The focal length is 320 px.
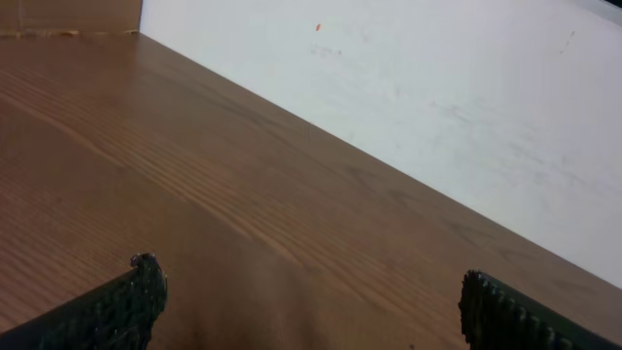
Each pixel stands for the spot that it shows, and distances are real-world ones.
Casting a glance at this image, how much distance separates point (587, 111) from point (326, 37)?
43.9 centimetres

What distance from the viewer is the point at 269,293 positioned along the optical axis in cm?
28.3

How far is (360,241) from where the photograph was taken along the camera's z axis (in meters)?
0.396

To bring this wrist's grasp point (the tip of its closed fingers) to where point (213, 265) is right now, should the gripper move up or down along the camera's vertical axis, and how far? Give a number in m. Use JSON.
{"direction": "down", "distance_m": 0.047}

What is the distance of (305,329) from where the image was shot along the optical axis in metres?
0.270

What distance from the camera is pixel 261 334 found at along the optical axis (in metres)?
0.249

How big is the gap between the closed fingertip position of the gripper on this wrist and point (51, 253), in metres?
0.239

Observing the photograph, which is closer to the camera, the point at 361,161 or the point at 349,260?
the point at 349,260

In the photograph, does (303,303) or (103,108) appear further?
(103,108)

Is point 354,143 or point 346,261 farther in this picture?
point 354,143

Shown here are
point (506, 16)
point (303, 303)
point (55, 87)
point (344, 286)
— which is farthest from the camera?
point (506, 16)

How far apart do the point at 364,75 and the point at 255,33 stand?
0.720ft

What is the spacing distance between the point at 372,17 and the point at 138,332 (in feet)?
1.810

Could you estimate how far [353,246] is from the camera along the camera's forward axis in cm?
38.4

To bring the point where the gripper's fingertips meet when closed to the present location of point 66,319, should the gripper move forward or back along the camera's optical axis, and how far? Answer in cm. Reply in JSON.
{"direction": "back", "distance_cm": 3.2}

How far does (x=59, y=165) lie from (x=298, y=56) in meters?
0.413

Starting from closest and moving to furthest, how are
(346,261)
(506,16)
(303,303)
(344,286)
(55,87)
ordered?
(303,303), (344,286), (346,261), (55,87), (506,16)

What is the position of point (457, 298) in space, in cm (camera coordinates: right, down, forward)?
(17.5, 15.1, 38.3)

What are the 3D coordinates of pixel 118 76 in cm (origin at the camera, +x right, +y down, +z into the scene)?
(-29.7, -15.1, 47.6)

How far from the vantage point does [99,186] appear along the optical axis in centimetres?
30.0

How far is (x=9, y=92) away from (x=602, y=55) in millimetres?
781

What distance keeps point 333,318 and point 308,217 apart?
134mm

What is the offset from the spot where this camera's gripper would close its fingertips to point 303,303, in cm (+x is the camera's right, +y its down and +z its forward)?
(-0.8, 8.4, 19.4)

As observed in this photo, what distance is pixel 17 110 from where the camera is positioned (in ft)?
1.097

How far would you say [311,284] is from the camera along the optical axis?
1.021 feet

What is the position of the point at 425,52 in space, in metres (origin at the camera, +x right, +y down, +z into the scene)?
(0.185, -0.204, 0.522)

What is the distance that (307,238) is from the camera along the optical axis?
36.2 cm
